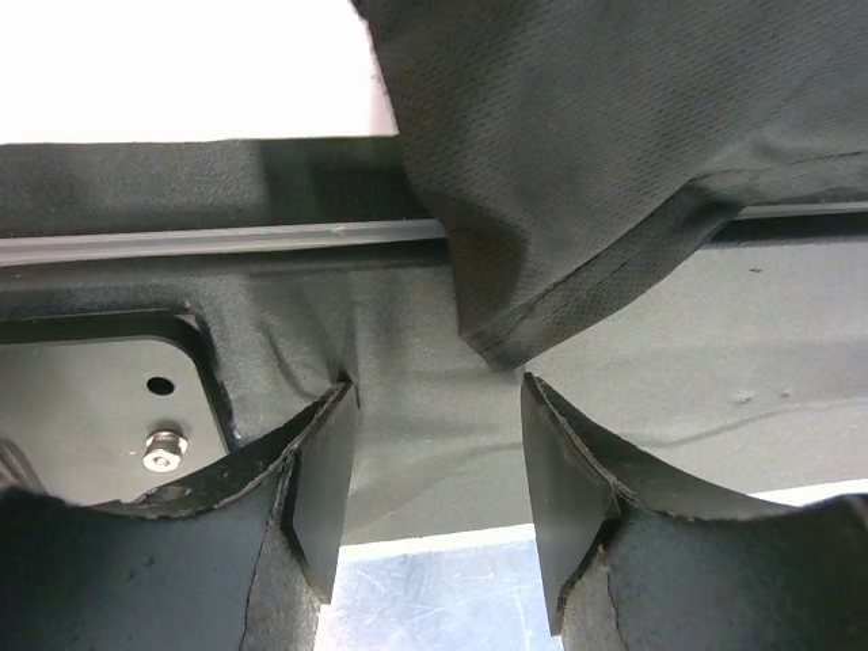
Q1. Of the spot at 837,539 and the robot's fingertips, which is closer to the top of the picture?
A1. the robot's fingertips

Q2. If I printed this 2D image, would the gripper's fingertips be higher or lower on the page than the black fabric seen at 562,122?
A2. lower

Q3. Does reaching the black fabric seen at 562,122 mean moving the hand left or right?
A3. right

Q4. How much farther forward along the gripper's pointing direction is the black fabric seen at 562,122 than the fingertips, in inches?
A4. ~0.7 in

